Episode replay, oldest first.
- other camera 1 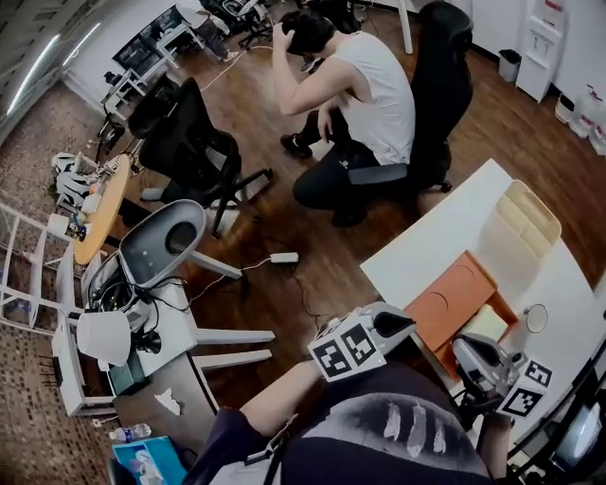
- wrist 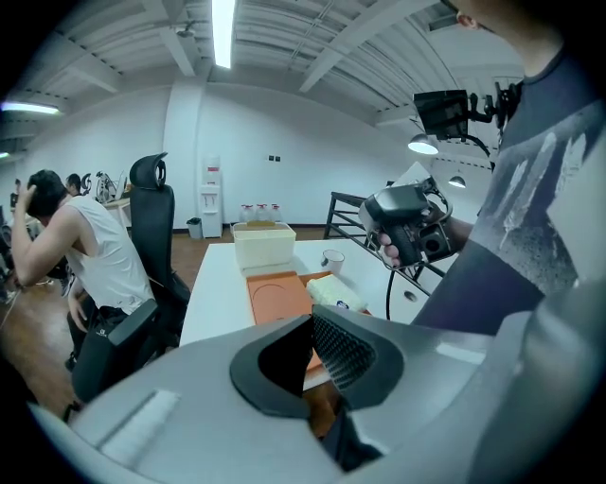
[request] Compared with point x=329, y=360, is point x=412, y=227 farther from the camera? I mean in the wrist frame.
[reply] yep
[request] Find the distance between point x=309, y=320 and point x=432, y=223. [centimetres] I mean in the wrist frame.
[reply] 20.0 centimetres
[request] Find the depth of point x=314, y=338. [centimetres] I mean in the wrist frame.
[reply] 9.7 centimetres
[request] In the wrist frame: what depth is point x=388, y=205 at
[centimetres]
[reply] 15.9 centimetres
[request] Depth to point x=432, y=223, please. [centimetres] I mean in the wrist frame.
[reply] 15.8 centimetres
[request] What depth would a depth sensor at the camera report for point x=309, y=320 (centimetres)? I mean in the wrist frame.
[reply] 9.7 centimetres
